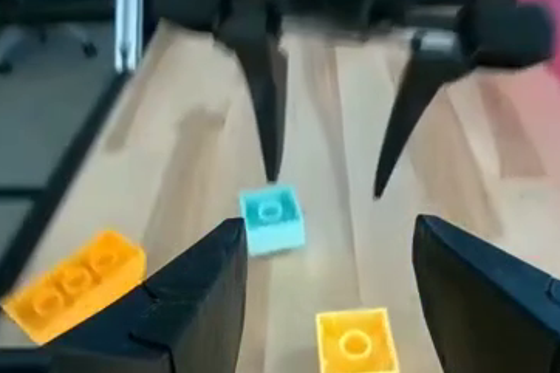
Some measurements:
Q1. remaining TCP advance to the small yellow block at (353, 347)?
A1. 0.080 m.

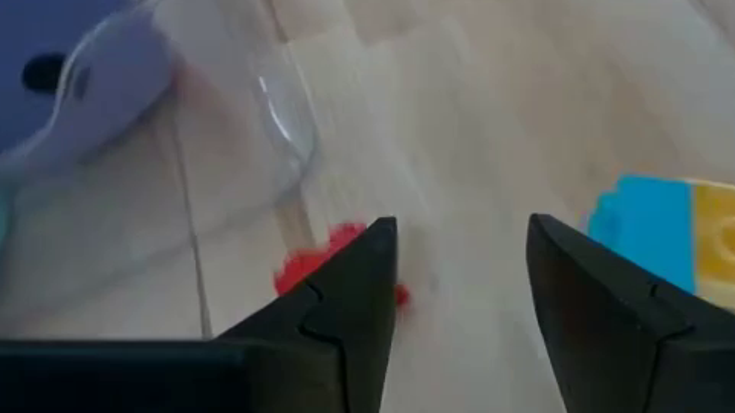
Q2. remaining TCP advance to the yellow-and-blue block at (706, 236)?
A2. 0.028 m.

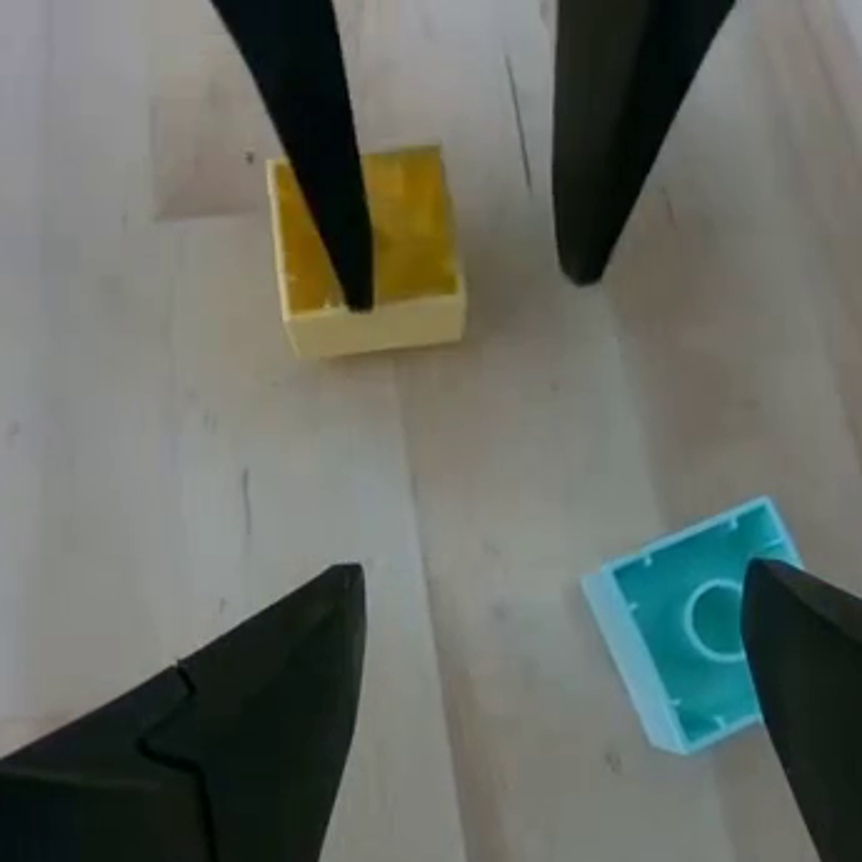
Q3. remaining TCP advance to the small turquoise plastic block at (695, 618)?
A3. 0.018 m.

